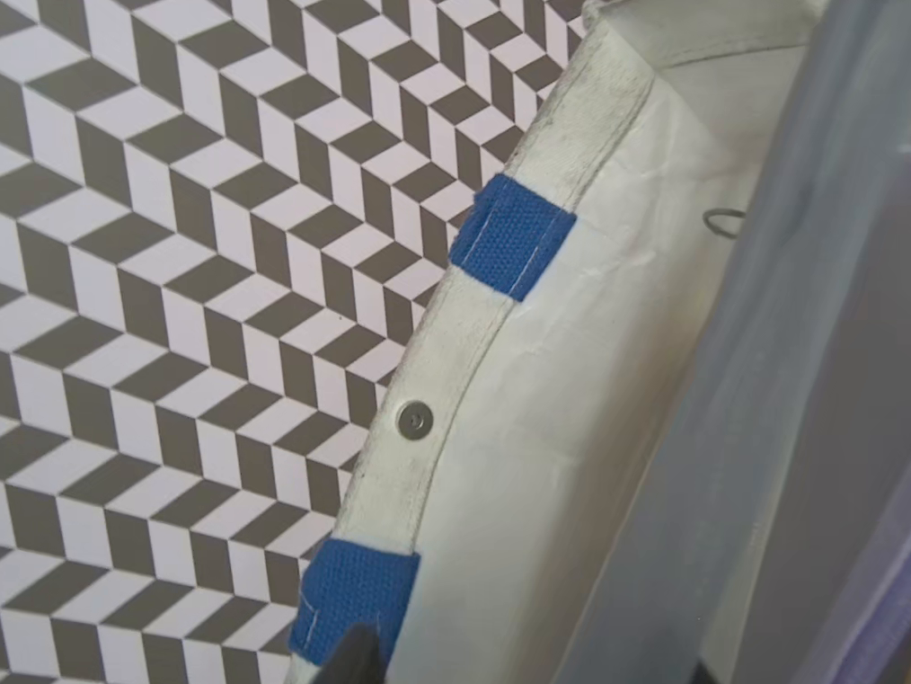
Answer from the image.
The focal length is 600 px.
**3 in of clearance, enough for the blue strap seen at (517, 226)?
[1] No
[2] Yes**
2

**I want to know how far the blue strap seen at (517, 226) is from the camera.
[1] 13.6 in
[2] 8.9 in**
2

